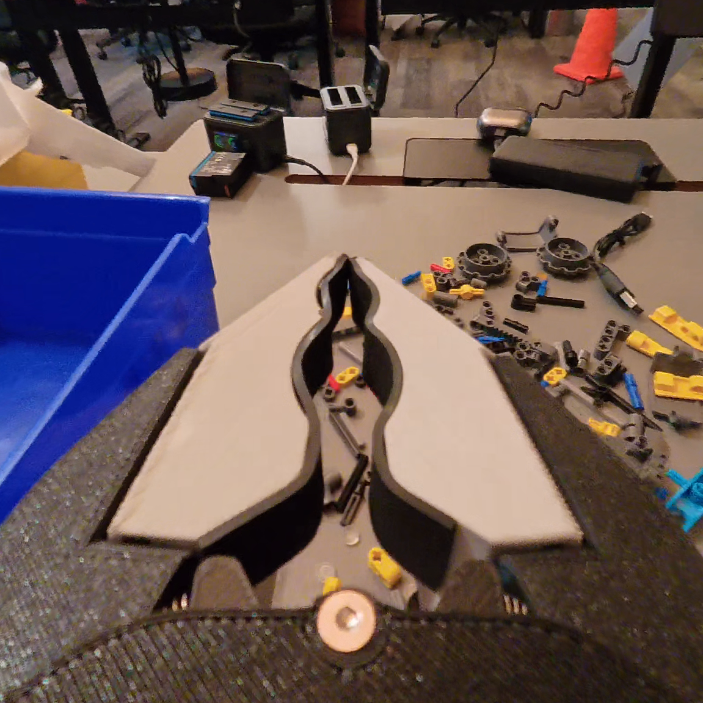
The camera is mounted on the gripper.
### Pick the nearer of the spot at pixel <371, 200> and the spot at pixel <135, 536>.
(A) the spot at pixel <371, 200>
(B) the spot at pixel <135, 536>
B

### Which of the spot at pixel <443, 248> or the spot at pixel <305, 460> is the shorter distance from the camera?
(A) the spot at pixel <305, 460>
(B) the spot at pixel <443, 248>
A

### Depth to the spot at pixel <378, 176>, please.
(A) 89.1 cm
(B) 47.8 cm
B

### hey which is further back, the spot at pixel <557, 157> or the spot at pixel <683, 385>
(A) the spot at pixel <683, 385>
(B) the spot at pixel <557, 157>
B

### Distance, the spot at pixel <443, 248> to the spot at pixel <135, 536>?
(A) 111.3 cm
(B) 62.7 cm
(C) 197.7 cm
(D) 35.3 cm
D

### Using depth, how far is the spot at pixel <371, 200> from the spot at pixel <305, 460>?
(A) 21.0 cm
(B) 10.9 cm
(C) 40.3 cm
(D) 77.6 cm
C

